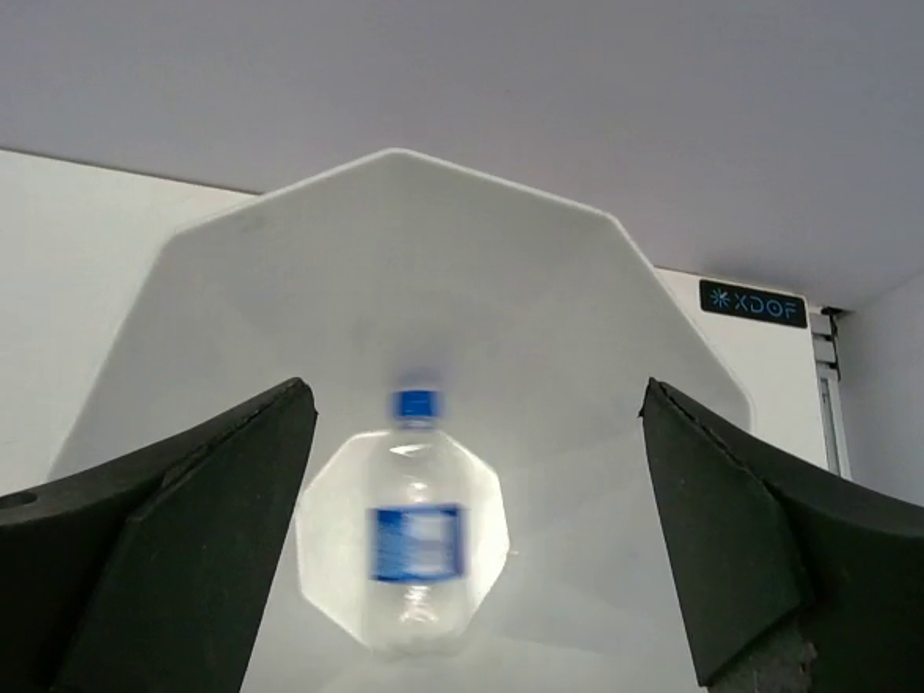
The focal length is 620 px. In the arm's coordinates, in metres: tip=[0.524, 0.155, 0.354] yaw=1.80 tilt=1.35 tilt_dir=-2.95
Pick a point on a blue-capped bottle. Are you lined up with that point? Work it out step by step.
Blue-capped bottle: at (417, 607)
Where the gripper would land if lowered straight down: (422, 537)
Error right in the image ≈ 0.001 m
Error up in the image ≈ -0.039 m
Image right, in the arm's axes = (cos(yaw), sin(yaw)) = (cos(1.80), sin(1.80)) = (-0.227, 0.974)
Image up, in the arm's axes = (-sin(yaw), cos(yaw)) = (-0.974, -0.227)
Move = error right × image right + error up × image up = 0.001 × (-0.227, 0.974) + (-0.039) × (-0.974, -0.227) = (0.038, 0.010) m
Goal = tip + move = (0.524, 0.155) + (0.038, 0.010) = (0.562, 0.165) m
Distance to move = √(0.038² + 0.010²) = 0.039 m
Lined up (within 0.02 m)? 0.039 ≥ 0.02, so no
